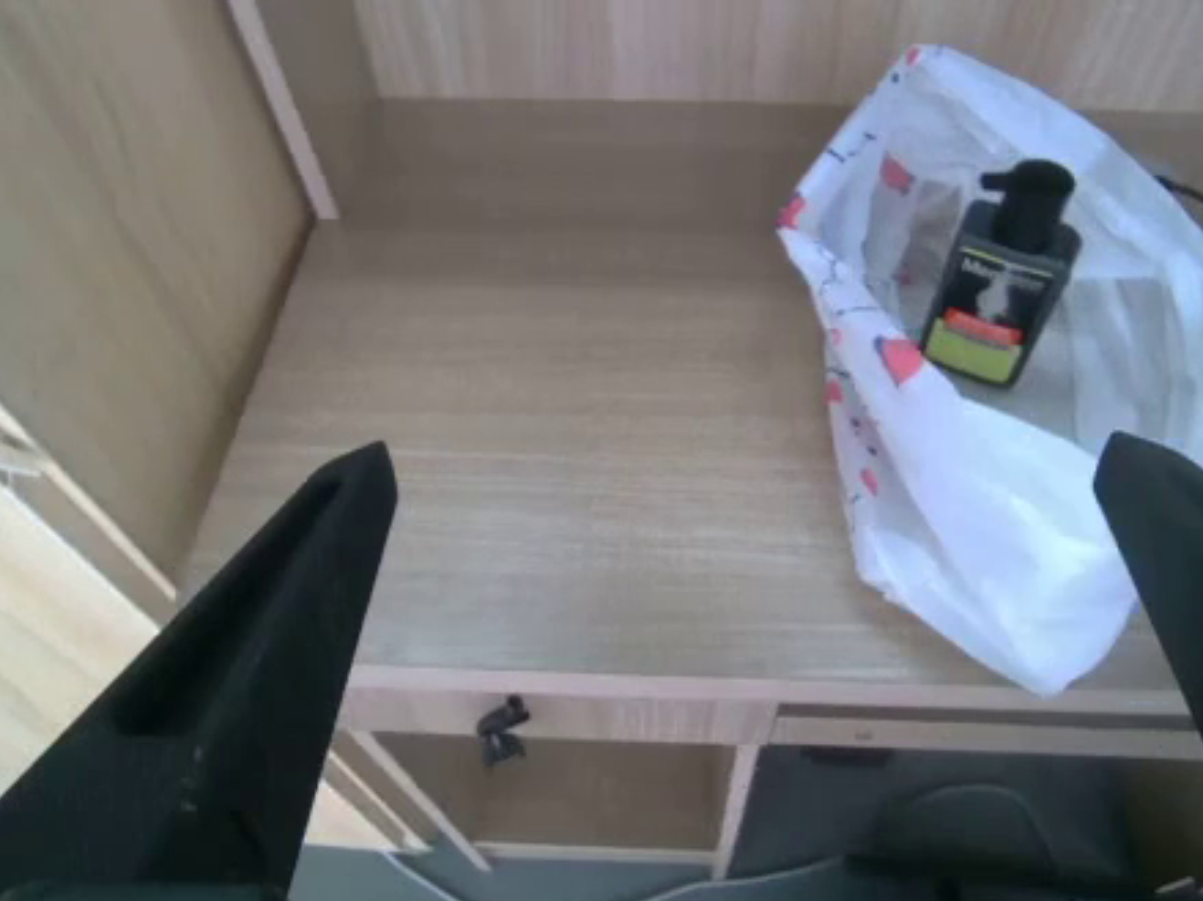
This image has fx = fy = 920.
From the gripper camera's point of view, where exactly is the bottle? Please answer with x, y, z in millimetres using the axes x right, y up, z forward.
[181, 132, 452]
